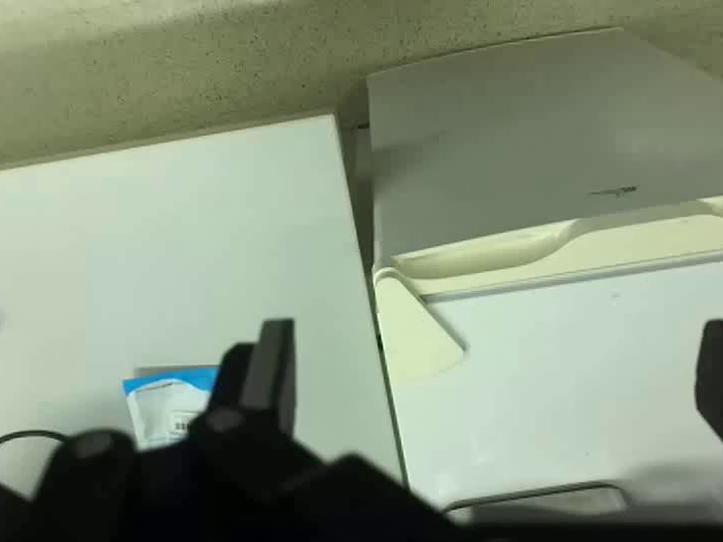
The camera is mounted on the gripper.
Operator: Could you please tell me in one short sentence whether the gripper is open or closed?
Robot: The gripper looks open, with its dark parts well apart on either side of the view.
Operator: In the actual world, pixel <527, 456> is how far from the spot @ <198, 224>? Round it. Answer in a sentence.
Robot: That's roughly 0.43 metres.
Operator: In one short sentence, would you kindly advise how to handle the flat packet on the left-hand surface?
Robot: Grip it gently by an edge so that it isn't crushed or torn.
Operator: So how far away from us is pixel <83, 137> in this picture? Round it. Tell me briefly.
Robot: About 1.64 metres.
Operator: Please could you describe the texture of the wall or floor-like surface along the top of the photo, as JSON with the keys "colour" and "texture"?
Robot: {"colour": "greenish beige", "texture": "speckled"}
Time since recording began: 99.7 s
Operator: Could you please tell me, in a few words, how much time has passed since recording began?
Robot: 99.7 seconds
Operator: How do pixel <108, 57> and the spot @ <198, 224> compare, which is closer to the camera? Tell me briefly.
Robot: The spot @ <198, 224>, I think.
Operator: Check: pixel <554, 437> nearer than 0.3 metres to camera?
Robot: No
